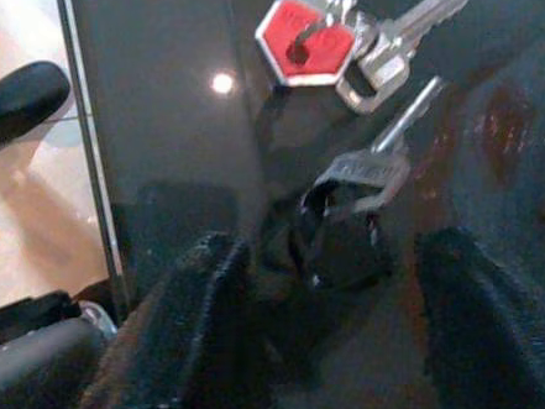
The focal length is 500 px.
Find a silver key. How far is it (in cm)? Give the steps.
Position in the image: (384, 67)
Opposite edges: (381, 22), (416, 50)
Apparent span = sqrt((416 - 381)^2 + (50 - 22)^2) = 45 px
Physical span: about 1.2 cm
Depth = focal length * physical span / apparent span = 500 * 1.2 / 45 = 13.3 cm
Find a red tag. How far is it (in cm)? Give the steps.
Position in the image: (329, 46)
Opposite edges: (261, 24), (343, 70)
Apparent span = sqrt((343 - 261)^2 + (70 - 24)^2) = 94 px
Physical span: about 2.3 cm
Depth = focal length * physical span / apparent span = 500 * 2.3 / 94 = 12.2 cm
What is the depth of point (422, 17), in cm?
12.6
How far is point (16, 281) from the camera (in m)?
0.599
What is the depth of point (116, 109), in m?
0.128
